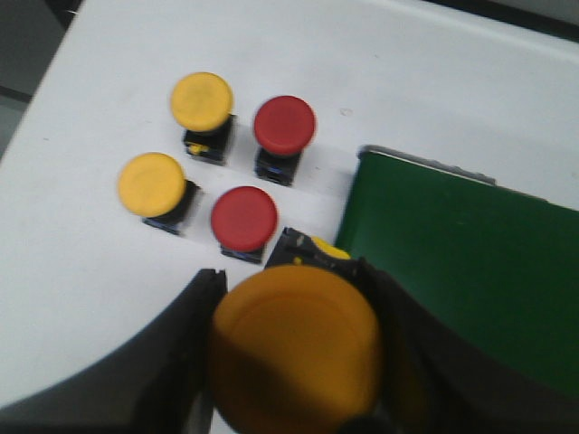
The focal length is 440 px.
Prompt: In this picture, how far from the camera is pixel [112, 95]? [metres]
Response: 0.342 m.

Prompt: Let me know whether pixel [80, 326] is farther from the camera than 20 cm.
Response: Yes.

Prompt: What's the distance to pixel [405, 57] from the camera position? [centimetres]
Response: 35.8 cm.

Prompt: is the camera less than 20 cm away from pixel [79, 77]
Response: No.

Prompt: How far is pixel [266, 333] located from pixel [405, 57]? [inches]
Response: 12.4 in.

